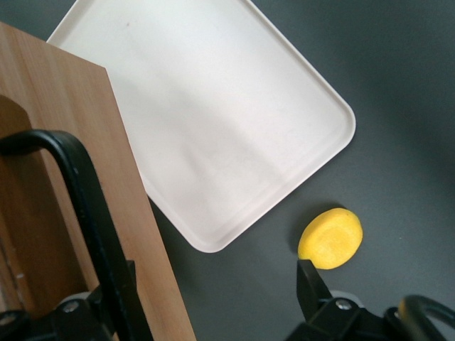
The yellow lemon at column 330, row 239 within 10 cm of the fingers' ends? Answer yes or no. no
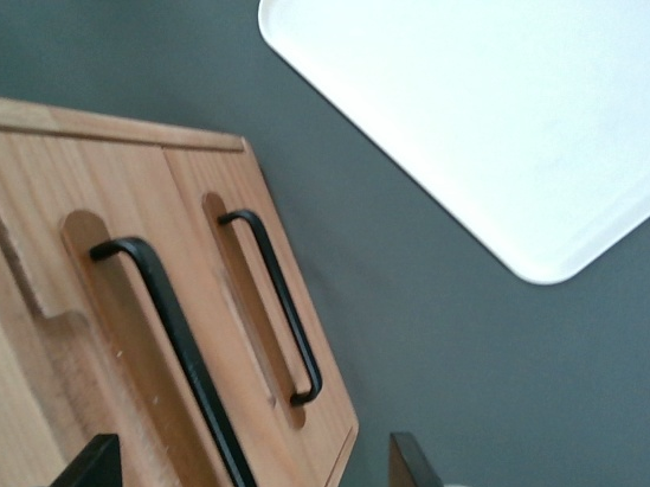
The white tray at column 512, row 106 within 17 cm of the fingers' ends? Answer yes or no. no
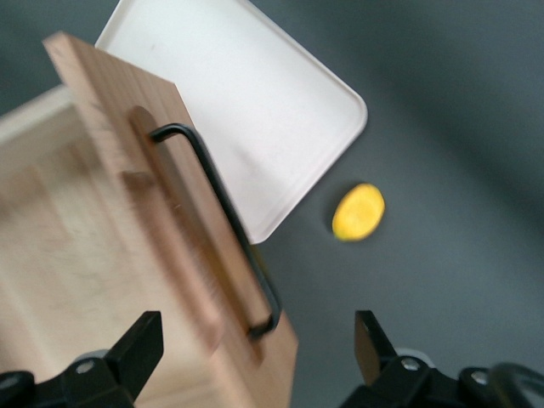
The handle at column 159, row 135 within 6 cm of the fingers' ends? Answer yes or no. no
